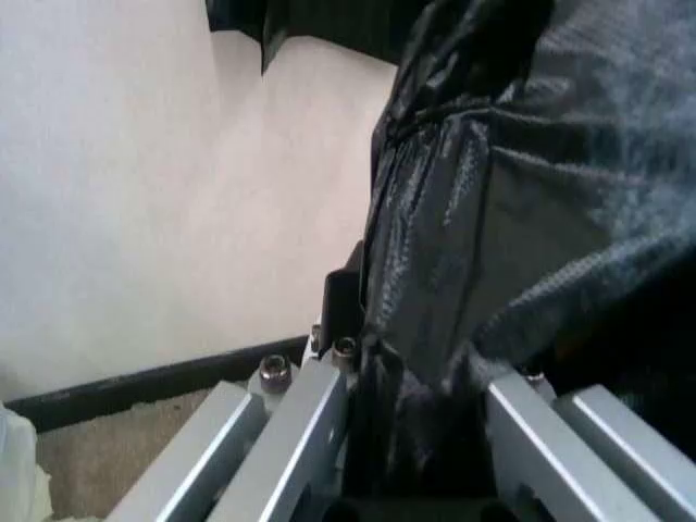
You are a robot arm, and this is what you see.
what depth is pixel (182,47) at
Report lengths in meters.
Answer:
It's roughly 0.336m from the lens.
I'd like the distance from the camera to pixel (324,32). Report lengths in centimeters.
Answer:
It's about 36.5cm away.
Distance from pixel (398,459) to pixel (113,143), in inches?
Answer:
I'd say 15.4in.
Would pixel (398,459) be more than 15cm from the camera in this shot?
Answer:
No.
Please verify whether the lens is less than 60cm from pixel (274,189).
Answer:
Yes.
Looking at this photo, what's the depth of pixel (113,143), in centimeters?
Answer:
Estimated at 35.7cm.
